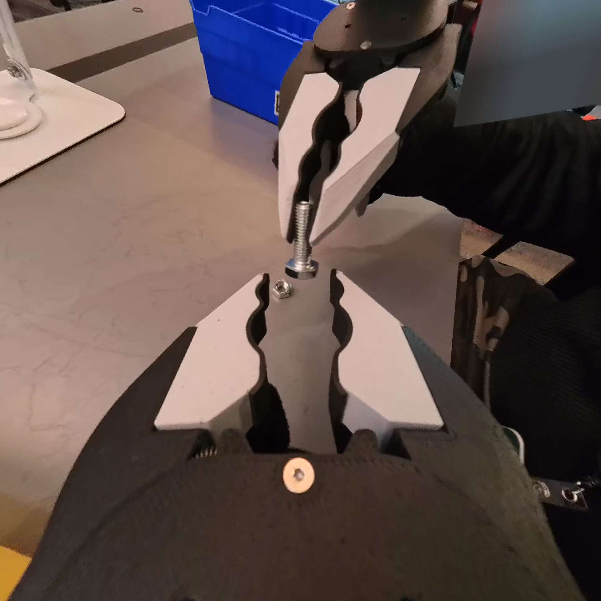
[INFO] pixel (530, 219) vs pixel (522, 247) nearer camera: pixel (530, 219)
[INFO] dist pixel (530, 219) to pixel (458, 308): 11.4 centimetres
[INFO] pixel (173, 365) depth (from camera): 7.8 centimetres
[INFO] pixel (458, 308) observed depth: 28.7 centimetres
